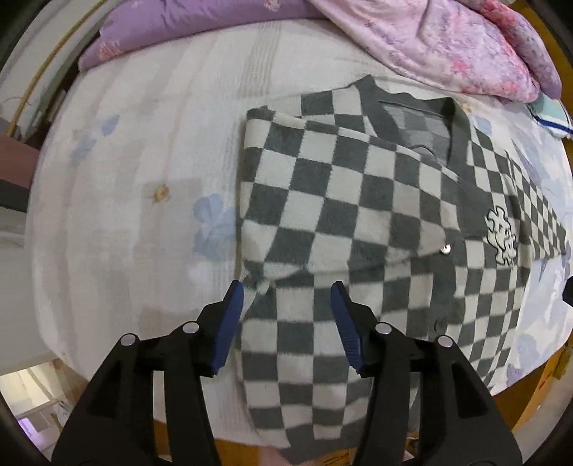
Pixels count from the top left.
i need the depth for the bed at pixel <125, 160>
Approximately 31.6 centimeters
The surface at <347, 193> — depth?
Approximately 27.9 centimeters
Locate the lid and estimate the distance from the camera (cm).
This photo doesn't show any lid.
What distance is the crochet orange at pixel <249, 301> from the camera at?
I can't see the crochet orange here.
